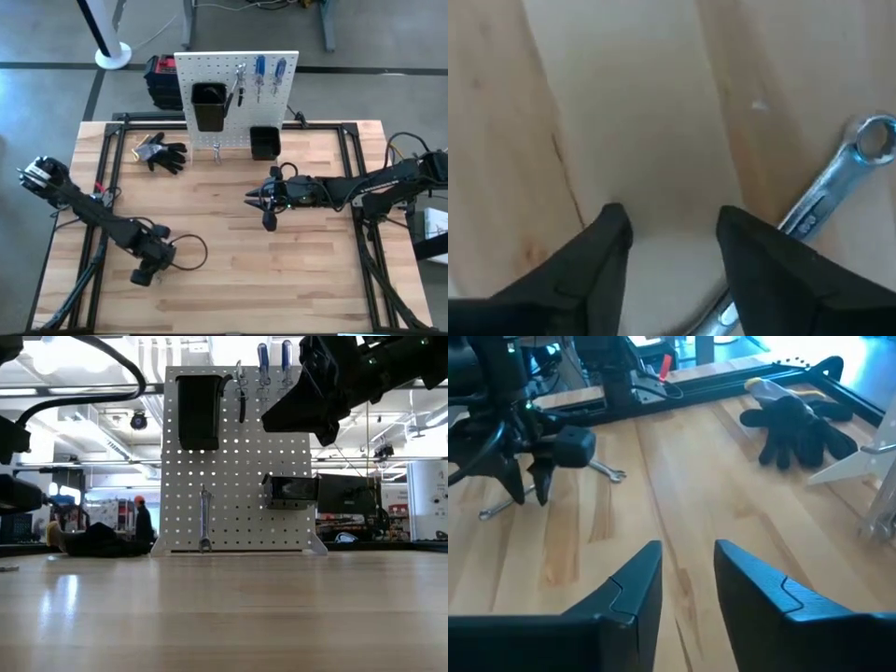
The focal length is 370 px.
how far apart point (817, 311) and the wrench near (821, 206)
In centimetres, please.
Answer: about 5.2 centimetres
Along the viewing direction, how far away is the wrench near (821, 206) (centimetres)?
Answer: about 10.8 centimetres
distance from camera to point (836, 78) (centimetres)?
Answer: about 10.1 centimetres
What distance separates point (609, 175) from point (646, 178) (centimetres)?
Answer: about 1.0 centimetres
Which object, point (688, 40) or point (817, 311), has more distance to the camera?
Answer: point (688, 40)
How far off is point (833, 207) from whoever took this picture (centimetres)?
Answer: about 10.9 centimetres
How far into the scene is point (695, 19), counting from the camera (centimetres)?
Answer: about 9.0 centimetres
